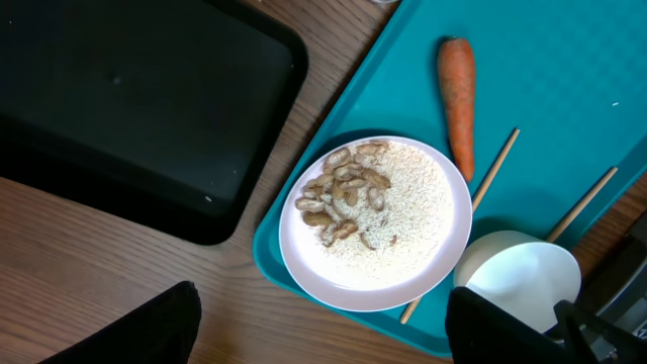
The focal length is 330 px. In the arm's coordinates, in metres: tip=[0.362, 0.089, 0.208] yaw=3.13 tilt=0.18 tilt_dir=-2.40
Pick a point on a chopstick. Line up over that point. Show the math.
Chopstick: at (486, 183)
Going straight down, the gripper lands at: (292, 142)
Gap right in the picture ≈ 0.189 m
Gap up in the picture ≈ -0.042 m
Picture right, in the arm's axes = (cos(yaw), sin(yaw)) = (cos(3.13), sin(3.13)) = (-1.000, 0.012)
Picture up, in the arm's axes = (-sin(yaw), cos(yaw)) = (-0.012, -1.000)
Move = gap right * picture right + gap up * picture up = 0.189 * (-1.000, 0.012) + (-0.042) * (-0.012, -1.000) = (-0.188, 0.044) m
Target = tip + move = (0.362, 0.089) + (-0.188, 0.044) = (0.174, 0.133) m
Length of the move = sqrt((-0.188)^2 + 0.044^2) = 0.193 m
Already lined up (within 0.02 m)? 0.193 >= 0.02, so no
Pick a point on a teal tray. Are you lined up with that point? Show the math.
Teal tray: at (560, 50)
Going straight down, the gripper lands at: (292, 142)
Gap right in the picture ≈ 0.239 m
Gap up in the picture ≈ 0.082 m
Picture right, in the arm's axes = (cos(yaw), sin(yaw)) = (cos(3.13), sin(3.13)) = (-1.000, 0.012)
Picture up, in the arm's axes = (-sin(yaw), cos(yaw)) = (-0.012, -1.000)
Move = gap right * picture right + gap up * picture up = 0.239 * (-1.000, 0.012) + 0.082 * (-0.012, -1.000) = (-0.240, -0.079) m
Target = tip + move = (0.362, 0.089) + (-0.240, -0.079) = (0.122, 0.010) m
Length of the move = sqrt((-0.240)^2 + (-0.079)^2) = 0.253 m
Lined up (within 0.02 m)? 0.253 >= 0.02, so no
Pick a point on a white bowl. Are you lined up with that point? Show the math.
White bowl: at (315, 278)
Going straight down, the gripper lands at: (292, 142)
Gap right in the picture ≈ 0.020 m
Gap up in the picture ≈ -0.136 m
Picture right, in the arm's axes = (cos(yaw), sin(yaw)) = (cos(3.13), sin(3.13)) = (-1.000, 0.012)
Picture up, in the arm's axes = (-sin(yaw), cos(yaw)) = (-0.012, -1.000)
Move = gap right * picture right + gap up * picture up = 0.020 * (-1.000, 0.012) + (-0.136) * (-0.012, -1.000) = (-0.018, 0.136) m
Target = tip + move = (0.362, 0.089) + (-0.018, 0.136) = (0.344, 0.225) m
Length of the move = sqrt((-0.018)^2 + 0.136^2) = 0.137 m
Lined up (within 0.02 m)? 0.137 >= 0.02, so no
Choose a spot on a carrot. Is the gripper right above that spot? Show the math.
Carrot: at (457, 67)
Going straight down, the gripper lands at: (292, 142)
Gap right in the picture ≈ 0.131 m
Gap up in the picture ≈ 0.066 m
Picture right, in the arm's axes = (cos(yaw), sin(yaw)) = (cos(3.13), sin(3.13)) = (-1.000, 0.012)
Picture up, in the arm's axes = (-sin(yaw), cos(yaw)) = (-0.012, -1.000)
Move = gap right * picture right + gap up * picture up = 0.131 * (-1.000, 0.012) + 0.066 * (-0.012, -1.000) = (-0.132, -0.064) m
Target = tip + move = (0.362, 0.089) + (-0.132, -0.064) = (0.230, 0.025) m
Length of the move = sqrt((-0.132)^2 + (-0.064)^2) = 0.147 m
Lined up (within 0.02 m)? 0.147 >= 0.02, so no
